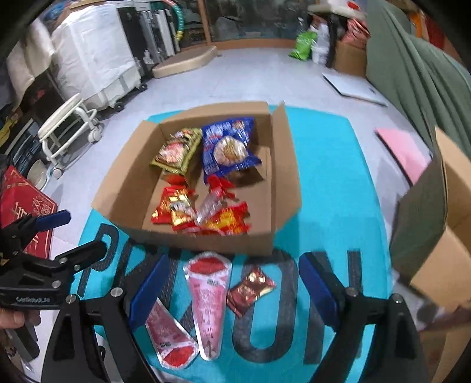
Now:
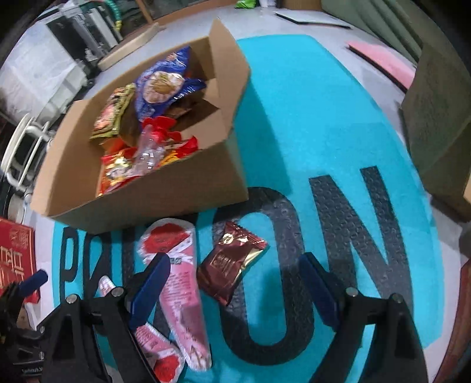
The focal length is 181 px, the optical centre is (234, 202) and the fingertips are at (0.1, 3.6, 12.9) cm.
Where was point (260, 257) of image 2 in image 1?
[269, 293]
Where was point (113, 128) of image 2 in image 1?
[181, 168]
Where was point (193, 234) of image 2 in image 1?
[229, 268]
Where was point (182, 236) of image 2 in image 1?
[222, 267]
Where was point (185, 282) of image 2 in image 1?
[217, 297]
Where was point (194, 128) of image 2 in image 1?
[245, 190]
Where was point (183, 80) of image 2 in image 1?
[246, 154]
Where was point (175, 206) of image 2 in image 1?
[220, 247]
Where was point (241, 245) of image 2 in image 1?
[260, 283]
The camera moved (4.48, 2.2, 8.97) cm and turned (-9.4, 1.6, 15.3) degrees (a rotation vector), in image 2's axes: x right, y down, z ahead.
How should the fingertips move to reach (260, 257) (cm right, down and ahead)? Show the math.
Same point in image 1: (269, 293)
Lens distortion: too large to triangulate
Depth by eye ≈ 15.1 cm
Right of the camera ≈ 2.3 cm
Down from the camera ≈ 4.7 cm
From the fingertips = (right, down, depth) - fingertips = (2.3, 4.7, 15.1) - (0.1, 3.6, 12.9) = (2.2, 1.1, 2.2) cm
Between the fingers? no
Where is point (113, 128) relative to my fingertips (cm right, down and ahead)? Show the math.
Same point in image 1: (181, 168)
Lens distortion: too large to triangulate
Depth by eye ≈ 18.4 cm
Right of the camera ≈ -15.9 cm
Down from the camera ≈ -9.9 cm
From the fingertips = (right, down, depth) - fingertips = (-15.9, -9.9, 18.4) - (0.1, 3.6, 12.9) = (-16.0, -13.5, 5.5) cm
Between the fingers? no
